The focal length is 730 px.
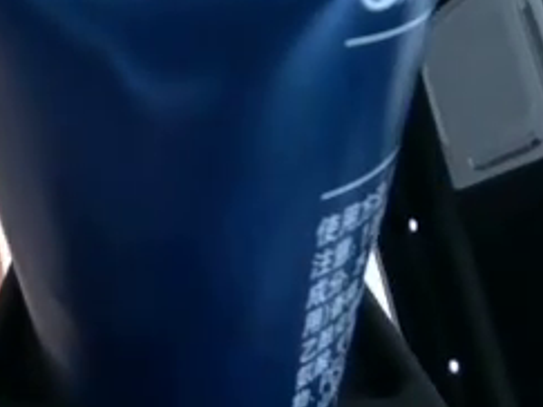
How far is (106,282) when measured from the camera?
56 millimetres

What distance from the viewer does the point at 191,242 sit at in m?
0.054

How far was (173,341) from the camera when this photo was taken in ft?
0.194

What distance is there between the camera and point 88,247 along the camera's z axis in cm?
5.5

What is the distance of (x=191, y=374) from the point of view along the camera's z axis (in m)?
0.061

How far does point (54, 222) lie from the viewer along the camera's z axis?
0.054 m

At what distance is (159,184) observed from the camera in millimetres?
51

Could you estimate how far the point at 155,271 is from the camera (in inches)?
2.17
